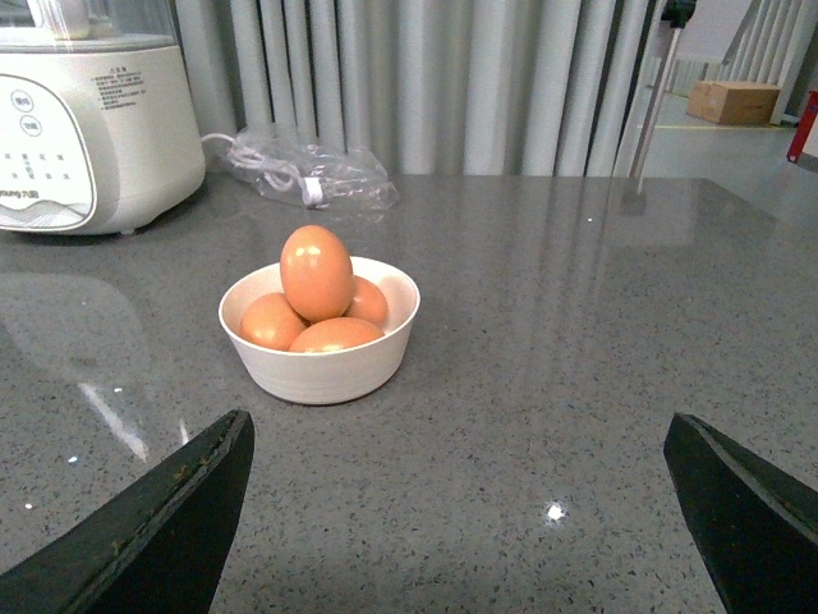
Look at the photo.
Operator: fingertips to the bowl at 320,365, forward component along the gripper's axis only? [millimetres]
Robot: Around 139 millimetres.
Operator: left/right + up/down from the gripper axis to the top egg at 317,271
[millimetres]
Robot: Left by 61 millimetres, down by 55 millimetres.
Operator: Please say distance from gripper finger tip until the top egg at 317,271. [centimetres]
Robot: Around 20.3 centimetres.
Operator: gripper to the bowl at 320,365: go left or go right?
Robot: Left.
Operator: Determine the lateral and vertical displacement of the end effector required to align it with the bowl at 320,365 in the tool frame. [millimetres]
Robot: Left by 55 millimetres, down by 86 millimetres.
